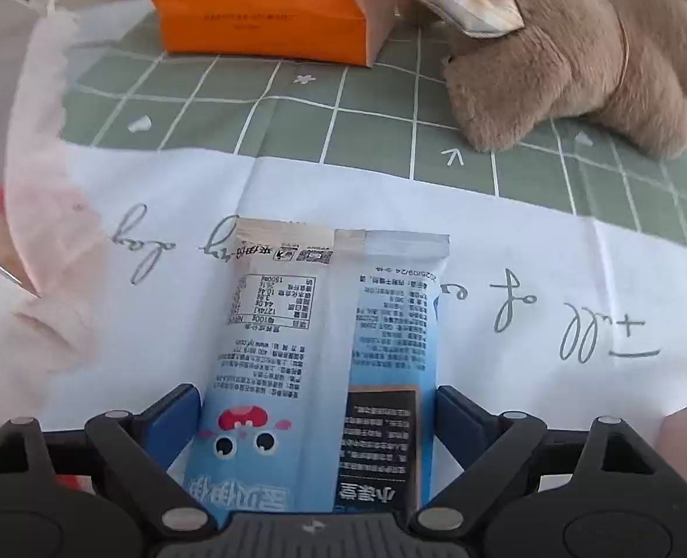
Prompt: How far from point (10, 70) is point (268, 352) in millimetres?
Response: about 312 mm

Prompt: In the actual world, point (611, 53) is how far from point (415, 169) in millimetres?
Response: about 145 mm

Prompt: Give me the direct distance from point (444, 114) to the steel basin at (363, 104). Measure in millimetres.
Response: not visible

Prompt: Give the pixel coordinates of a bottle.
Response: not in view

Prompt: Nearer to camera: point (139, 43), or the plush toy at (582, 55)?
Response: the plush toy at (582, 55)

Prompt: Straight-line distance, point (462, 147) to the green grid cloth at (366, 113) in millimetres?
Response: about 59 mm

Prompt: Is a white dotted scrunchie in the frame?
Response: nope

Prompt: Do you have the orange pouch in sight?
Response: yep

